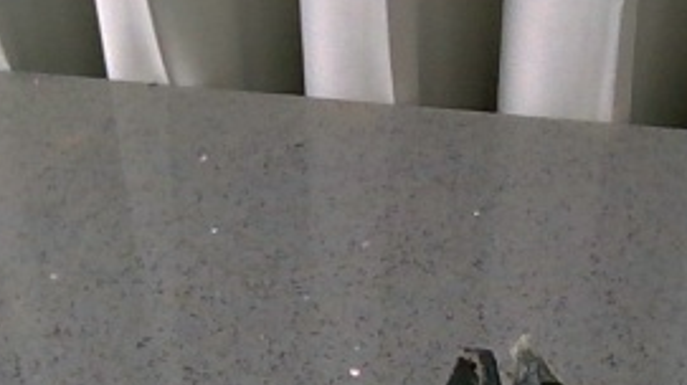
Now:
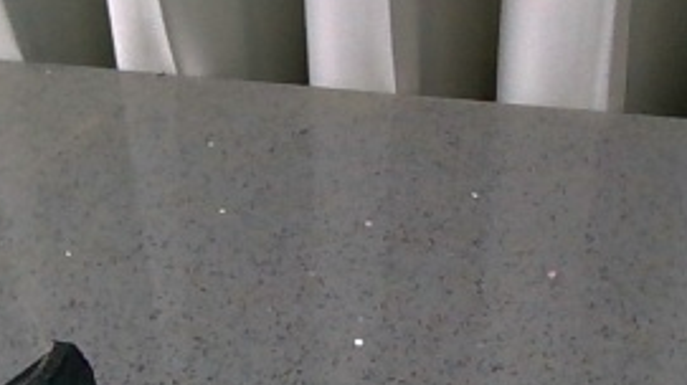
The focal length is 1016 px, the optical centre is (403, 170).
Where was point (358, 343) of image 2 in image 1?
[354, 373]
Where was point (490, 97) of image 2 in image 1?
[491, 107]
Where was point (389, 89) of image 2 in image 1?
[387, 100]
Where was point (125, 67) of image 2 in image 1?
[115, 76]
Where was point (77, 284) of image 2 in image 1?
[62, 310]
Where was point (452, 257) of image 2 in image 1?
[452, 279]
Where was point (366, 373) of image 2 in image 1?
out of view
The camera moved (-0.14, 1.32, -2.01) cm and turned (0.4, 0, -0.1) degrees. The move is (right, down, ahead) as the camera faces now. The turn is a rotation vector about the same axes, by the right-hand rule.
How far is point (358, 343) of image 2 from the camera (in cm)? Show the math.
Same point in image 1: (354, 373)
Lens distortion: small
With the camera's turn undone = (354, 373) rotated by (-0.4, 0, 0.1) degrees = (354, 380)
Parallax in y = 380 - 343 = 37 px
Pixels from centre = 380 - 170 = 210 px
Depth = (focal length · move down - pixels from centre · move ahead) / parallax = (1016 · 1.32 - 210 · (-2.01)) / 37 = (1341.12 - (-422.1)) / 37 = 1763.22 / 37 = 47.7 cm
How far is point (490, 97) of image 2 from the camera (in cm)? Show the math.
Same point in image 1: (491, 107)
Lens distortion: small
With the camera's turn undone = (491, 107) rotated by (-0.4, 0, 0.1) degrees = (491, 114)
Parallax in y = 114 - 97 = 17 px
Pixels from centre = 114 - 170 = -56 px
Depth = (focal length · move down - pixels from centre · move ahead) / parallax = (1016 · 1.32 - (-56) · (-2.01)) / 17 = (1341.12 - 112.56) / 17 = 1228.56 / 17 = 72.3 cm
